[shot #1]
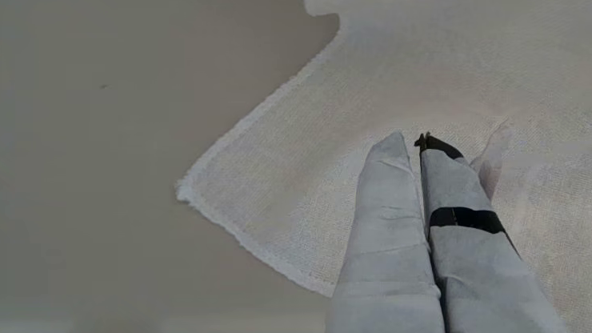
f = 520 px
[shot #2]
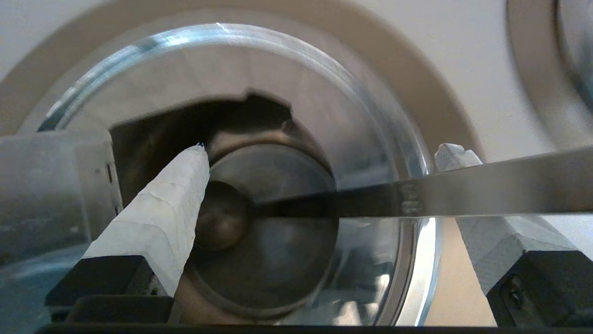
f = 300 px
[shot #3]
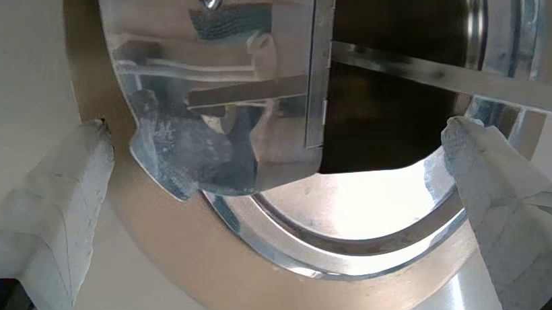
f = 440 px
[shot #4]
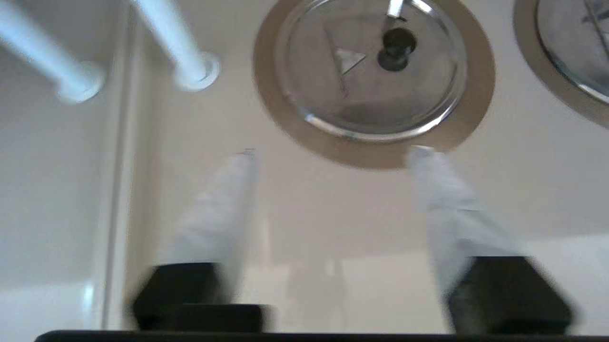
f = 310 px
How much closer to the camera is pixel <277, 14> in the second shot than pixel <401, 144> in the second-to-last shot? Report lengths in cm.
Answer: 4.9 centimetres
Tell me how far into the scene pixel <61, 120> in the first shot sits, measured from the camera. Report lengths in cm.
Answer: 25.7 centimetres
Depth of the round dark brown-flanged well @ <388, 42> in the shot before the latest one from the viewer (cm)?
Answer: 22.9 centimetres
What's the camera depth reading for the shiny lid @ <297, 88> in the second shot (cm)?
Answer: 18.3 centimetres
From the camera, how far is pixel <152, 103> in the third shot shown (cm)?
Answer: 11.8 centimetres
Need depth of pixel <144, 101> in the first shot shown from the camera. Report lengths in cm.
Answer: 24.9 centimetres
